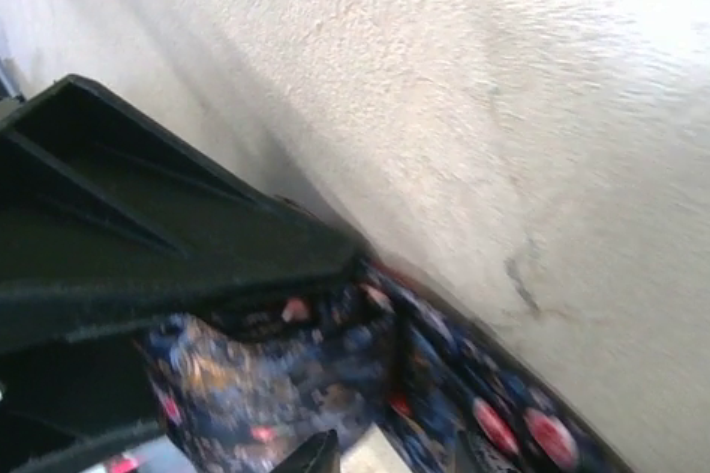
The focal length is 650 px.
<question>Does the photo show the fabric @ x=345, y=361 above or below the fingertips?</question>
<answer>In the photo, the fabric @ x=345, y=361 is above the fingertips.</answer>
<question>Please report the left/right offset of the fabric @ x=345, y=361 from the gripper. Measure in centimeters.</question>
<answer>I'd say 1.0 centimetres left.</answer>
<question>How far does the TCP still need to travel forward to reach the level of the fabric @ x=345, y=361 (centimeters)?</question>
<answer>Approximately 1.2 centimetres.</answer>
